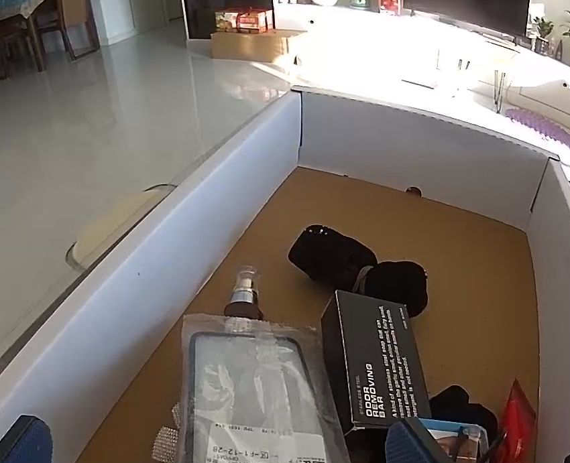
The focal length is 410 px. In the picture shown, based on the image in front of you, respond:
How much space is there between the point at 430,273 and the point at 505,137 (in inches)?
7.45

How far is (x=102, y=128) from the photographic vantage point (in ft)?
6.633

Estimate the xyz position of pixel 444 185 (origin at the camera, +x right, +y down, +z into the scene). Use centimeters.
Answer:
(19.0, -5.9, 46.7)

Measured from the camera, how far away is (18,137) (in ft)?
6.715

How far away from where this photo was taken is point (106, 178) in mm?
1614

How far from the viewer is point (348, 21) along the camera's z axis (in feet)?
8.557

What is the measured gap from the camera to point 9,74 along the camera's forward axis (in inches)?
127.39

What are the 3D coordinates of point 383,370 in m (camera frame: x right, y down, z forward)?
(0.065, 0.086, 0.248)

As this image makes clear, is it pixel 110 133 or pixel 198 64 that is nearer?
pixel 110 133

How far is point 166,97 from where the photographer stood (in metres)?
2.323

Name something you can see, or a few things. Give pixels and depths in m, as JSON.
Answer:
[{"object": "small bottle", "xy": [244, 295], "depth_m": 0.316}, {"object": "black pouch", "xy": [353, 265], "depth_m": 0.339}, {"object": "black box", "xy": [373, 359], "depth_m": 0.254}, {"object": "bagged phone case", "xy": [259, 443], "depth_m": 0.184}, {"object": "white-walled cardboard box", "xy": [119, 275], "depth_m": 0.231}]

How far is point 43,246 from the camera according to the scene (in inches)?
50.64

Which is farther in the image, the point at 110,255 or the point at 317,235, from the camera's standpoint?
the point at 317,235

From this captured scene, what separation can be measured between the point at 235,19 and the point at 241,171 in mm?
2800

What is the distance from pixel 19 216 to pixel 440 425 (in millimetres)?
1686

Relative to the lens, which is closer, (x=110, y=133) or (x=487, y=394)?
(x=487, y=394)

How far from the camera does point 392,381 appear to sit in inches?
9.57

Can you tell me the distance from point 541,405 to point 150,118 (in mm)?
2186
